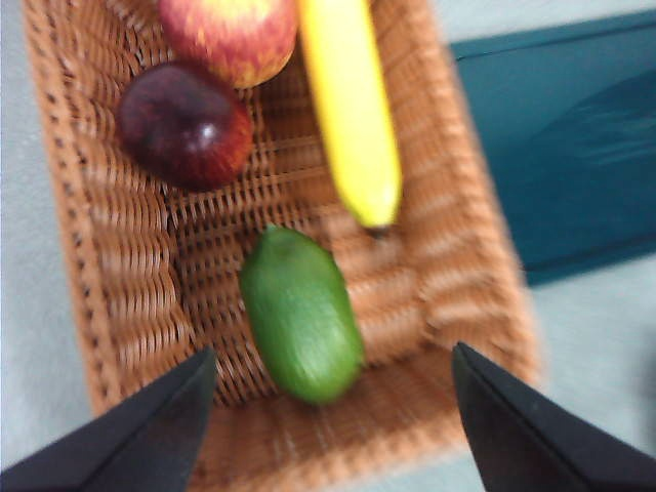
Please report the left/right offset of the red apple from the gripper. [centimeters] Roughly is fine.
Answer: 5 cm to the left
My camera shows the banana; should I move up or down in this frame to point straight at it?
Answer: up
Would the gripper have to move left or right to meet the dark red-purple fruit?
Answer: left
Tell me the sideways offset of the wicker basket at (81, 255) relative to the end effector. [centimeters] Roughly is fine.
Answer: 11 cm to the left
How should I move, left or right, to get my gripper in line with the avocado?
Answer: left
